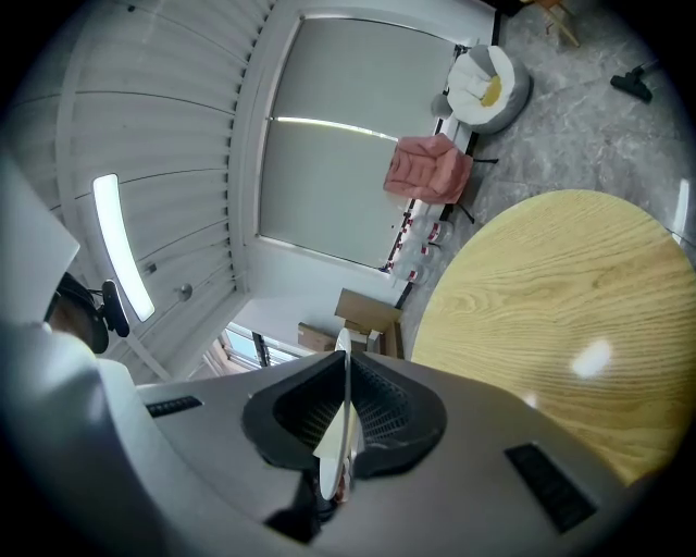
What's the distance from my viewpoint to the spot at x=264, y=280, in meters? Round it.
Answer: The spot at x=264, y=280 sits about 2.20m away.
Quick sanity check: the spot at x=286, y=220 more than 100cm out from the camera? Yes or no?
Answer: yes
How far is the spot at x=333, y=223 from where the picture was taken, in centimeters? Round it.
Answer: Close to 181cm.
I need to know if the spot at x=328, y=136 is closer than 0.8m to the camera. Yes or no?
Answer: no
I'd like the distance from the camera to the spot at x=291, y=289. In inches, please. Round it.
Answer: I'd say 87in.
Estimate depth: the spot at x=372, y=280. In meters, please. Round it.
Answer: It's about 2.00m away.
